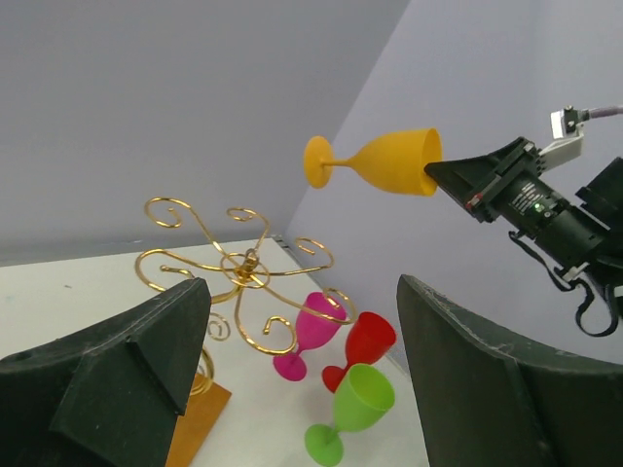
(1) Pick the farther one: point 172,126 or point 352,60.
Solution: point 352,60
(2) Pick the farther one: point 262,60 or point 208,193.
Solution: point 208,193
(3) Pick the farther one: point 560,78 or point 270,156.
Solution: point 270,156
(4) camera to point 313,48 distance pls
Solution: 81.0 cm
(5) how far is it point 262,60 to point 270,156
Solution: 25.0 cm
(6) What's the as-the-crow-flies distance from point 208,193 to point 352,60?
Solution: 46.9 cm
